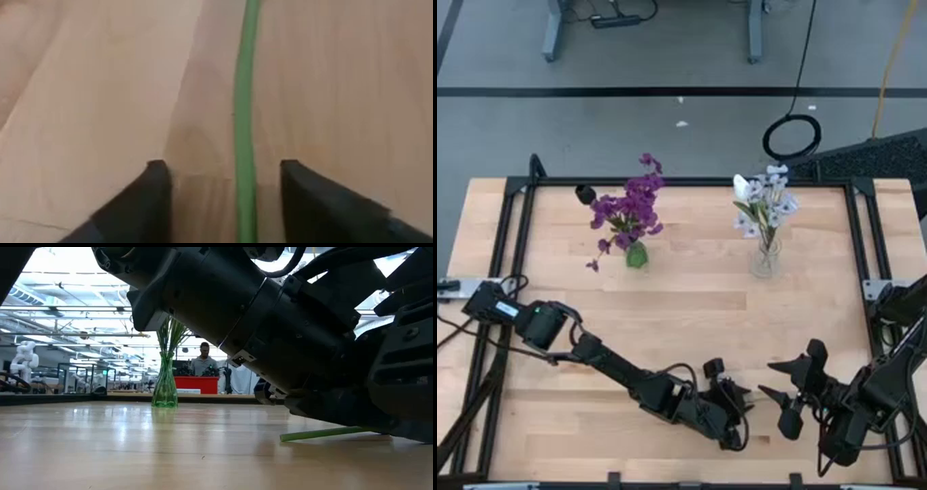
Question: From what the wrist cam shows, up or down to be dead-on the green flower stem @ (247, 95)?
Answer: The gripper should go up.

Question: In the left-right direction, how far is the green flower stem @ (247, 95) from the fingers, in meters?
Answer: It's 0.008 meters right.

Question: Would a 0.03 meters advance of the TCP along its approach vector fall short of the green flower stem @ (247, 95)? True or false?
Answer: False.

